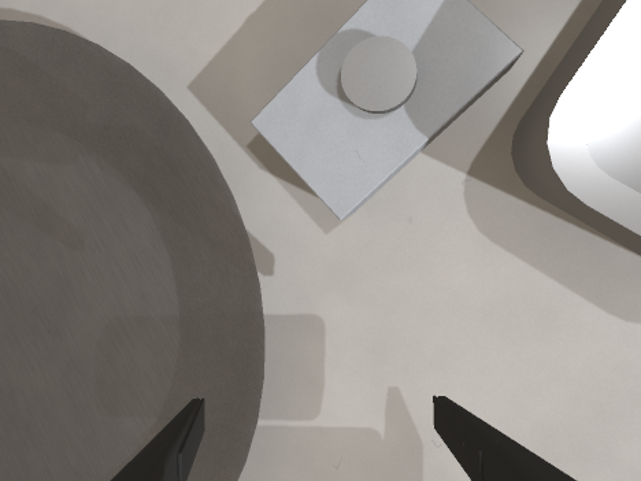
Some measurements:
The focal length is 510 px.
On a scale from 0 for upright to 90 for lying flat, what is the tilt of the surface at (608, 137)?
90°
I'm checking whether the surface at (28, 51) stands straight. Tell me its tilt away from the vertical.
67°
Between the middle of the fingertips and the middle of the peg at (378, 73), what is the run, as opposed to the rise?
10.3 cm
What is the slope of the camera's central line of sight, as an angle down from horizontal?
76°
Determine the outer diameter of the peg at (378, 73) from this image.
2.4 cm
